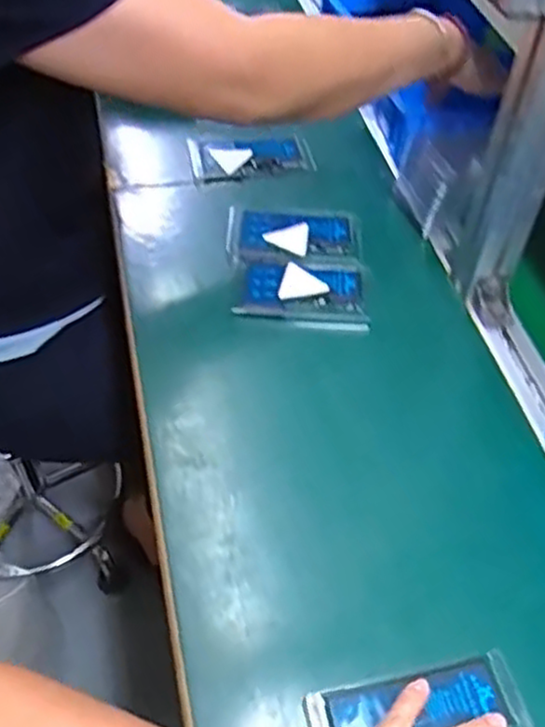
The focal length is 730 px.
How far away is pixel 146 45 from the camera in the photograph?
1.827ft

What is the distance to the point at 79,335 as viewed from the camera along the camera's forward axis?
802 millimetres

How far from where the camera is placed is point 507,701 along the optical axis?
427 mm

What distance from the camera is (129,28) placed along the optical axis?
54.6cm

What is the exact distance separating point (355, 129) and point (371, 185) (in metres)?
0.101

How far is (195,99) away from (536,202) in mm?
285

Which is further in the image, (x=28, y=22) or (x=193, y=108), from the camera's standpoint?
(x=193, y=108)

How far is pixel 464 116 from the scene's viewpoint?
76.7 cm

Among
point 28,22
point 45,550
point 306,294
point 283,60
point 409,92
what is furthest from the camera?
point 45,550

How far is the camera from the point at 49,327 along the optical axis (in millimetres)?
781

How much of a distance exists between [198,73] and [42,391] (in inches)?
15.79

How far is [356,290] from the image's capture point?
0.656 meters

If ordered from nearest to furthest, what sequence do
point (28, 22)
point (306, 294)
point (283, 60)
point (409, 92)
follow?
point (28, 22) < point (283, 60) < point (306, 294) < point (409, 92)

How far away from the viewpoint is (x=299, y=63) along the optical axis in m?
0.598

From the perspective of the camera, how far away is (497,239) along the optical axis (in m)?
0.608

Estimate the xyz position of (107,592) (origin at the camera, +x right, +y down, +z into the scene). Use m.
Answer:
(-0.266, 0.369, 1.169)

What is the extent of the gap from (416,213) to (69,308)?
375 mm

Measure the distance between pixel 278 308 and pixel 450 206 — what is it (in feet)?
0.637

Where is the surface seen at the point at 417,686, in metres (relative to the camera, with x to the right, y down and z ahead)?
(0.086, 0.191, 0.421)

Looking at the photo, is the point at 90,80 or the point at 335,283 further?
the point at 335,283

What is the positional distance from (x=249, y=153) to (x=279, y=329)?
236 millimetres

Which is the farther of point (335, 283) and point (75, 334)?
point (75, 334)

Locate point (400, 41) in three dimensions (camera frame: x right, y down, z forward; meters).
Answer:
(0.109, -0.274, 0.639)
